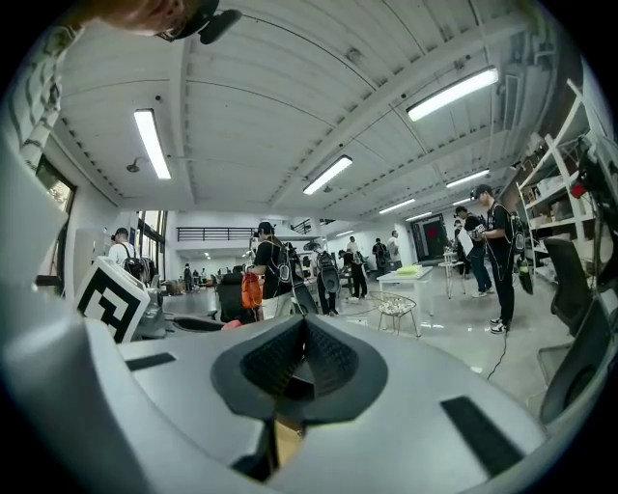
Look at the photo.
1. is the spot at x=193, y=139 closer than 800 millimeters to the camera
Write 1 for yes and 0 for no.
0
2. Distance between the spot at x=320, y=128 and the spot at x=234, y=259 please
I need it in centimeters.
about 434.6 centimeters
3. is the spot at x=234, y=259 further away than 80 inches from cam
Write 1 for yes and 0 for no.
1
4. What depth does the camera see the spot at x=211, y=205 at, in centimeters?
about 307.3 centimeters
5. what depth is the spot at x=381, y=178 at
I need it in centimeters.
about 309.2 centimeters
